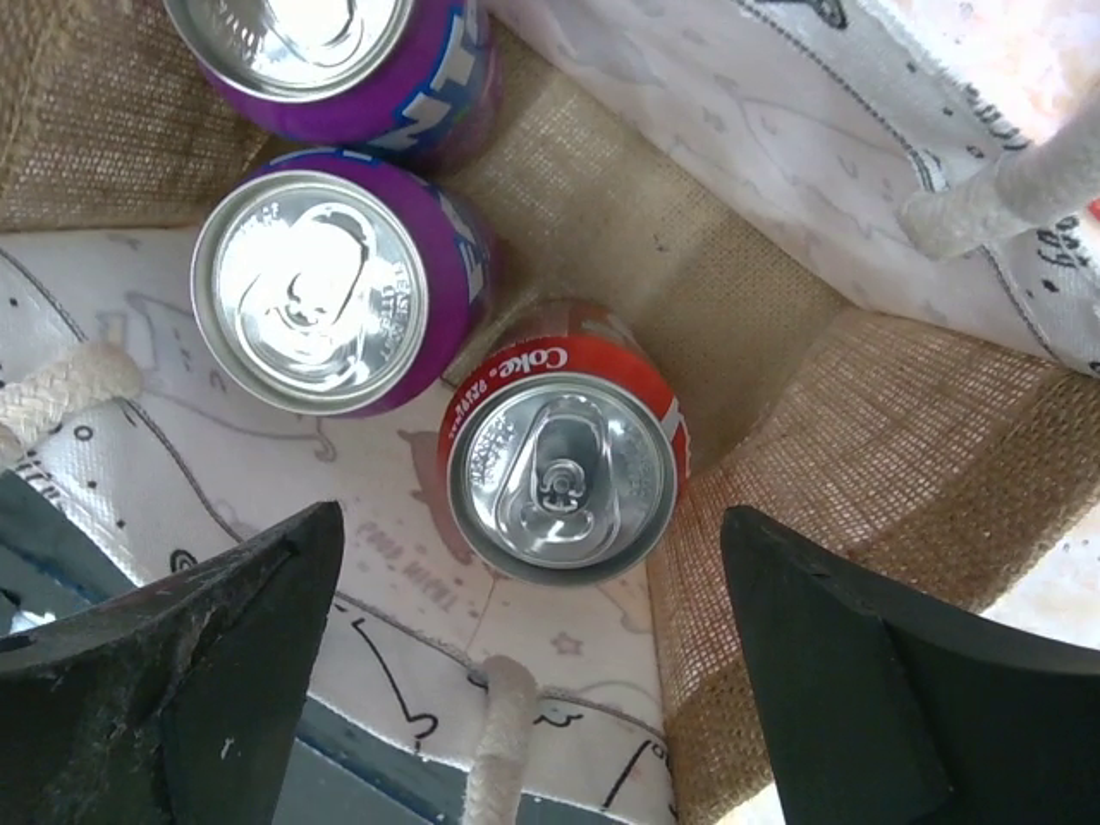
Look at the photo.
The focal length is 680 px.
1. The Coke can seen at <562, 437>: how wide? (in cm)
Side to side, the width of the Coke can seen at <562, 437> is about 6.0cm.
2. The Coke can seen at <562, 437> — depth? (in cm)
The depth of the Coke can seen at <562, 437> is 15.3cm.
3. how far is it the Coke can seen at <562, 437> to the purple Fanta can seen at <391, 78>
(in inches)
The actual distance between the Coke can seen at <562, 437> and the purple Fanta can seen at <391, 78> is close to 3.4in.
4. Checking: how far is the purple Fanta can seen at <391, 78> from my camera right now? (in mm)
The estimated depth of the purple Fanta can seen at <391, 78> from the camera is 142mm.
